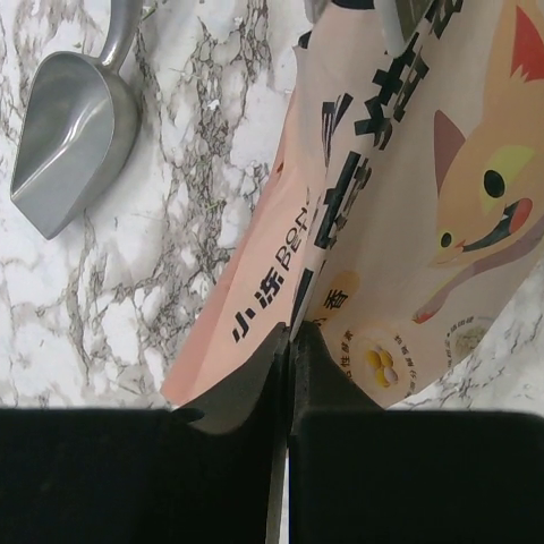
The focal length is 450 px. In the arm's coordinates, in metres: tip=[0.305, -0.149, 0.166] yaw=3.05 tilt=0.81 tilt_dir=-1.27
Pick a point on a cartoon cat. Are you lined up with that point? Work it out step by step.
Cartoon cat: pixel (511, 178)
Where the gripper would land if lowered straight down: (389, 276)
Gap right in the picture ≈ 0.067 m
Gap up in the picture ≈ 0.051 m
Picture right, in the arm's axes = (cos(yaw), sin(yaw)) = (cos(3.05), sin(3.05)) = (-0.996, 0.091)
Picture up, in the arm's axes = (-sin(yaw), cos(yaw)) = (-0.091, -0.996)
Move = gap right * picture right + gap up * picture up = 0.067 * (-0.996, 0.091) + 0.051 * (-0.091, -0.996) = (-0.071, -0.045) m
Goal = tip + move = (0.305, -0.149) + (-0.071, -0.045) = (0.234, -0.194) m
Distance to move = sqrt((-0.071)^2 + (-0.045)^2) = 0.084 m
Lined up (within 0.02 m)? 0.084 >= 0.02, so no
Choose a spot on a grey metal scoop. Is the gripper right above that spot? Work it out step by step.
Grey metal scoop: pixel (81, 119)
Where the gripper would land if lowered straight down: (389, 276)
Gap right in the picture ≈ -0.246 m
Gap up in the picture ≈ 0.115 m
Picture right, in the arm's axes = (cos(yaw), sin(yaw)) = (cos(3.05), sin(3.05)) = (-0.996, 0.091)
Picture up, in the arm's axes = (-sin(yaw), cos(yaw)) = (-0.091, -0.996)
Move = gap right * picture right + gap up * picture up = -0.246 * (-0.996, 0.091) + 0.115 * (-0.091, -0.996) = (0.235, -0.137) m
Goal = tip + move = (0.305, -0.149) + (0.235, -0.137) = (0.540, -0.286) m
Distance to move = sqrt(0.235^2 + (-0.137)^2) = 0.272 m
Lined up (within 0.02 m)? 0.272 >= 0.02, so no
